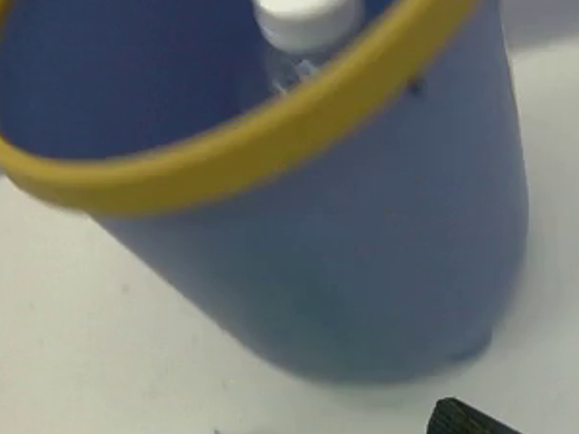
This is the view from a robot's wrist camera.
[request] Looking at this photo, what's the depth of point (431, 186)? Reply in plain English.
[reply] Roughly 12.5 inches.
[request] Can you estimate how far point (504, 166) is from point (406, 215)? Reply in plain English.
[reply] Estimated: 2.8 inches.
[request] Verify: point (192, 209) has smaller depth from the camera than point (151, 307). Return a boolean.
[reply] true
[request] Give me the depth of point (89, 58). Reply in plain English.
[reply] Point (89, 58) sits about 16.5 inches away.
